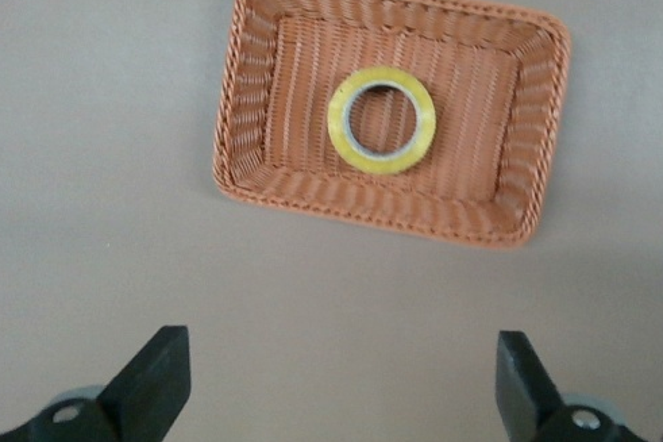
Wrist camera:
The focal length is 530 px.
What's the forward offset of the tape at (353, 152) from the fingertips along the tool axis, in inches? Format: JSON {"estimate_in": 16.1}
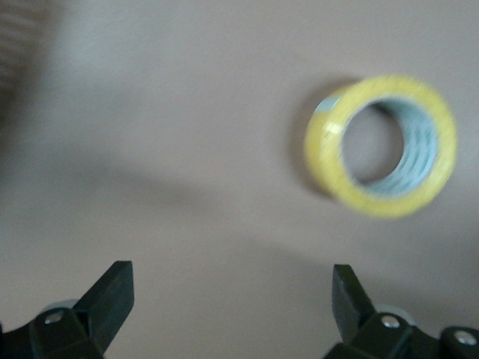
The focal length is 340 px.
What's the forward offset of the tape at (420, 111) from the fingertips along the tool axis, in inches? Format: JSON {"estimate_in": 4.5}
